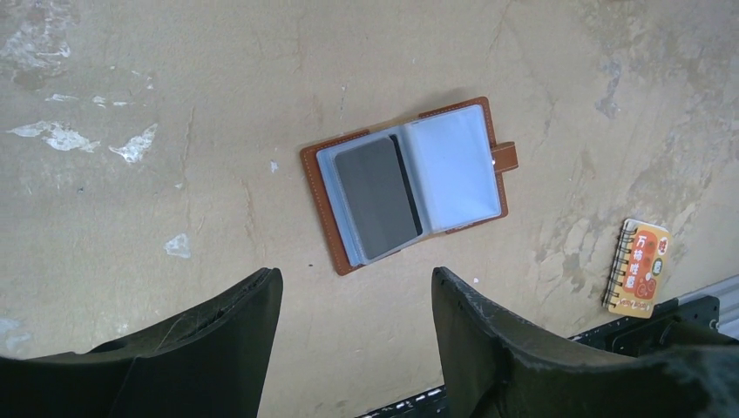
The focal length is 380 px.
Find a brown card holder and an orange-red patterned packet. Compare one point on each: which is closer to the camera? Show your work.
Brown card holder: at (405, 186), depth ~ 29.8 cm
Orange-red patterned packet: at (640, 265), depth ~ 42.2 cm
Comparison: 29.8 < 42.2
Closer: brown card holder
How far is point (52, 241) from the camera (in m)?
0.228
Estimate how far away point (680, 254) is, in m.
0.468
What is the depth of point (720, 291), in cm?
51.1
